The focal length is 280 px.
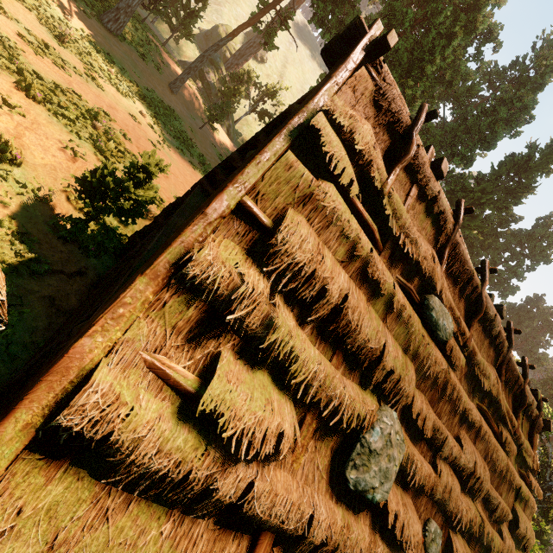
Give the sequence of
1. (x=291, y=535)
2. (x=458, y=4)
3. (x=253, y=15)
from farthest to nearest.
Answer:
(x=458, y=4) > (x=253, y=15) > (x=291, y=535)

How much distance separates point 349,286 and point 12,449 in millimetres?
2887

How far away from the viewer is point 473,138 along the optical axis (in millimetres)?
36625

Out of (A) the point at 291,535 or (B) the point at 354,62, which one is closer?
(A) the point at 291,535

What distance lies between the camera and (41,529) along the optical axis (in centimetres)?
150

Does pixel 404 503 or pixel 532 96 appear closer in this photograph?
pixel 404 503

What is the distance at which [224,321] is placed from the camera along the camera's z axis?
7.42 feet

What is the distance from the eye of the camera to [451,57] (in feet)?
81.0

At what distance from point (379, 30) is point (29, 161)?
28.4ft

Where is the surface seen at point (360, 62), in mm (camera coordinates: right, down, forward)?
(1165, -2956, 3822)

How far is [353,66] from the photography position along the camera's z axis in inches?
141

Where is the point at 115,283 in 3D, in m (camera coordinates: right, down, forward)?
(-2.70, 0.12, 4.63)

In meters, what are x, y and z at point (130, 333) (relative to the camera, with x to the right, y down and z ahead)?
(-0.97, 0.38, 1.83)

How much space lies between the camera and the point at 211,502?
1.99m

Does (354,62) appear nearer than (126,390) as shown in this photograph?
No

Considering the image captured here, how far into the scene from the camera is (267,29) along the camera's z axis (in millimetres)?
24344

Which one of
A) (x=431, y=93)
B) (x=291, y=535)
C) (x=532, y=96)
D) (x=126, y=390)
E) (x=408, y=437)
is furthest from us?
(x=532, y=96)

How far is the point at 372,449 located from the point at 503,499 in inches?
252

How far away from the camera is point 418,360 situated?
4.12 m

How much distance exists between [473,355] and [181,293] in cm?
596

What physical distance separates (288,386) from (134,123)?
17017 millimetres

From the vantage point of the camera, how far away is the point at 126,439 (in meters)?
1.65

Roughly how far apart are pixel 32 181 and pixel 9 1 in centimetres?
1157
